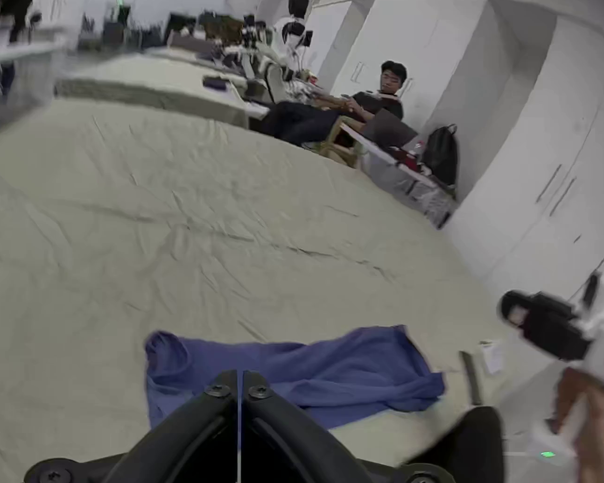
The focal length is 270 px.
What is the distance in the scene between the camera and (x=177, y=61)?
2.056m

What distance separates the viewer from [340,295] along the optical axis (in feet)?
1.767

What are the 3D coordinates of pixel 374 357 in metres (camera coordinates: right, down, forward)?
(0.136, 0.201, 0.439)

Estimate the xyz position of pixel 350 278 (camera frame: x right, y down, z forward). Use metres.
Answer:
(0.112, 0.083, 0.602)

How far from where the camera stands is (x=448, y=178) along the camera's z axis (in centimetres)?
194.0

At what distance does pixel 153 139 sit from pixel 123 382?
2.087 feet

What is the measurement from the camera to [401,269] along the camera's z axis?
2.576 ft

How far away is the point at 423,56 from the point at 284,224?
7.999ft

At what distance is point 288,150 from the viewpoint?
1.052 m

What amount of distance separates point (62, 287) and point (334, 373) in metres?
0.410

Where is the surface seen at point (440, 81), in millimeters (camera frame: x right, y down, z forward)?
(1209, -1301, 1797)

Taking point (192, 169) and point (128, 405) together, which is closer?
point (128, 405)

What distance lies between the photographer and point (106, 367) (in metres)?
0.215

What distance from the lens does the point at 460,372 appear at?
586 mm

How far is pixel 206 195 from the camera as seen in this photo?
544 mm

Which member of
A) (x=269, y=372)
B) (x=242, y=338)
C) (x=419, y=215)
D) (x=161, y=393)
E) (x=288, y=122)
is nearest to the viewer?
(x=161, y=393)

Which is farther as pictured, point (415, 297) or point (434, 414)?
point (415, 297)

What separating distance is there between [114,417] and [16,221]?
33.9 centimetres

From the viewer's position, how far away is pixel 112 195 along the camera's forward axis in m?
0.399

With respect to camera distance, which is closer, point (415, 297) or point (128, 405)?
point (128, 405)

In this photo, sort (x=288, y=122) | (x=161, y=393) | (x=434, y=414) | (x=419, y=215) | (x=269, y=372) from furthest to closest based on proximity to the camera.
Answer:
(x=288, y=122) > (x=419, y=215) > (x=434, y=414) > (x=269, y=372) > (x=161, y=393)

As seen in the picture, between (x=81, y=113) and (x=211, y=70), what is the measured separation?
212.1 centimetres

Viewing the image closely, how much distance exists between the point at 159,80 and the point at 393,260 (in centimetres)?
147.1
